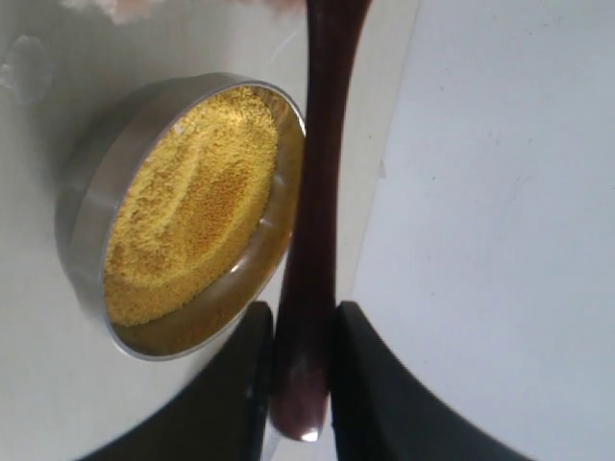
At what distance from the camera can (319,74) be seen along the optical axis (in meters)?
0.109

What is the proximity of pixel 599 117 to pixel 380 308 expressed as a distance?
0.336 m

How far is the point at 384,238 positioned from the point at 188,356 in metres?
0.300

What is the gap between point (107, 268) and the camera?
194 mm

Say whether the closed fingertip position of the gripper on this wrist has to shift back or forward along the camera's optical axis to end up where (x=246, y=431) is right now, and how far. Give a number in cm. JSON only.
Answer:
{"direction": "back", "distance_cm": 5.4}

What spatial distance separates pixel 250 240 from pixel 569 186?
1.074ft

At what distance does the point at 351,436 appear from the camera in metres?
0.088

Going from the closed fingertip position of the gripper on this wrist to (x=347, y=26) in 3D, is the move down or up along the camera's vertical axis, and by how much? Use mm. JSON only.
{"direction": "up", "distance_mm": 74}

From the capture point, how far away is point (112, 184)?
0.559ft

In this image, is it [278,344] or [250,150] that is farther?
[250,150]

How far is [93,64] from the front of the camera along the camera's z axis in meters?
0.208

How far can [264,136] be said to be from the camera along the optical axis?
25.3 cm

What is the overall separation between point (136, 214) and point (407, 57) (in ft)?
1.248

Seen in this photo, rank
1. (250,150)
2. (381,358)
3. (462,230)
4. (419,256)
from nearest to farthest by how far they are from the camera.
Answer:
1. (381,358)
2. (250,150)
3. (462,230)
4. (419,256)

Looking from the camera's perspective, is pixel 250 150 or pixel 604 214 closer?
pixel 250 150

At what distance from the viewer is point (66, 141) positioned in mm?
211

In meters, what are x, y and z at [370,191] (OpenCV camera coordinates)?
(0.077, -0.022, 0.564)

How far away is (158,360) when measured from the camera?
21.9 cm

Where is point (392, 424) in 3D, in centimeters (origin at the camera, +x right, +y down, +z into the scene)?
(1.2, 3.1, 6.8)

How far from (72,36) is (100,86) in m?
0.025

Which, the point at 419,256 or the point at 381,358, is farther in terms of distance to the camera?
the point at 419,256

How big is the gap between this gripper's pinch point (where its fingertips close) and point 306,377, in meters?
0.016

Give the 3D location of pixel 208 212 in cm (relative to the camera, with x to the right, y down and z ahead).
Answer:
(-5.1, 0.1, 24.7)

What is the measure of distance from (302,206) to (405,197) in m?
0.457

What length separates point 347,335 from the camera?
0.097m

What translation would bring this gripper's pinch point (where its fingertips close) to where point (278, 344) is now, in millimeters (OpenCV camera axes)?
(-6, -2, -14)

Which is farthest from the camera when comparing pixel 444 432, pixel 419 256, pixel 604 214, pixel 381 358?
pixel 419 256
